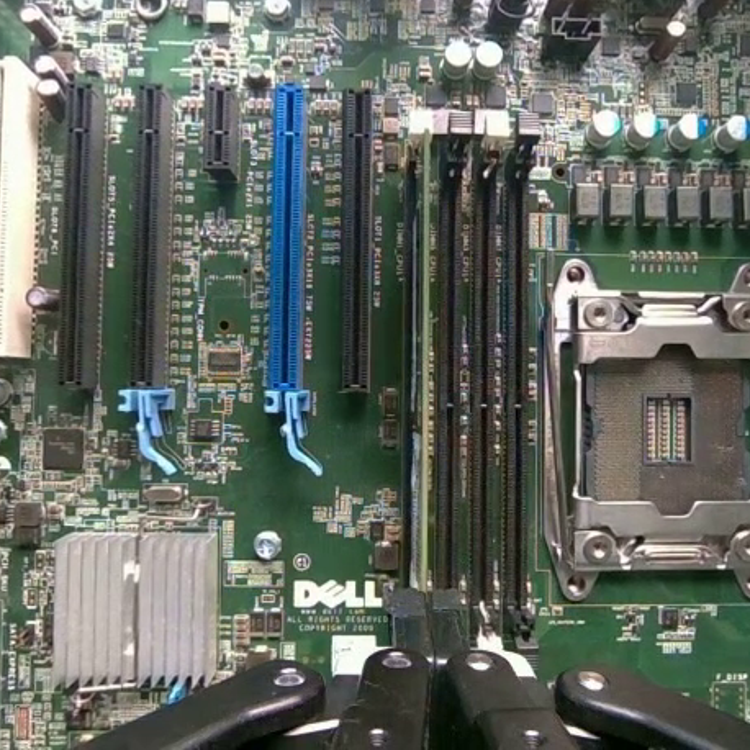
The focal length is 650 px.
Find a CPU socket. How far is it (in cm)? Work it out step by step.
Location: (668, 439)
Opposite edges: (667, 294), (670, 569)
Span in pixels = sqrt((670 - 667)^2 + (569 - 294)^2) = 275 px
Real span: about 8.4 cm
Distance from the camera = focal length * real span / span in pixels = 650 * 8.4 / 275 = 19.9 cm
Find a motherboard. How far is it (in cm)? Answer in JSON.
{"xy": [248, 506], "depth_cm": 19.6}
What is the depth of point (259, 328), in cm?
19.8
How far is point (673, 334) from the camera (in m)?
0.194
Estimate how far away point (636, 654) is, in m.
0.198
